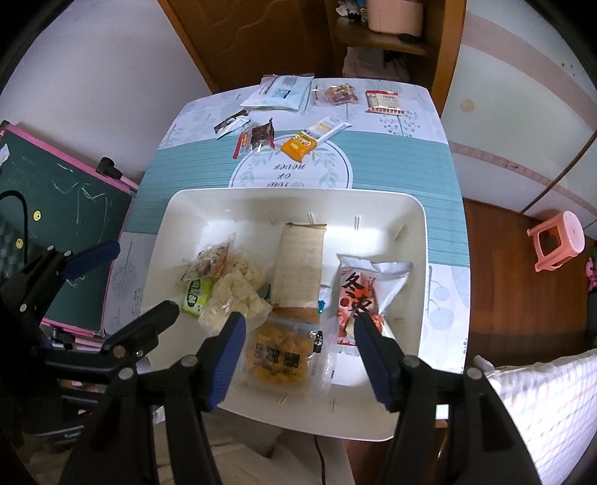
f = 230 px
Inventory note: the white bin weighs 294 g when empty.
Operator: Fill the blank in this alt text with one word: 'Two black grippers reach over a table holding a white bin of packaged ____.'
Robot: snacks
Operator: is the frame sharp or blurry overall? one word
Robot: sharp
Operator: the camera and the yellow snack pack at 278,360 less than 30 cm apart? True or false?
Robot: true
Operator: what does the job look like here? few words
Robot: sorting packaged snacks with a bin
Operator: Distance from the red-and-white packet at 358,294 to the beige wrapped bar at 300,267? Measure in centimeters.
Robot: approx. 7.6 cm
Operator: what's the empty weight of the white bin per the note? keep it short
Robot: 294 g
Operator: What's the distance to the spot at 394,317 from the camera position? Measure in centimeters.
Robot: approx. 25.1 cm
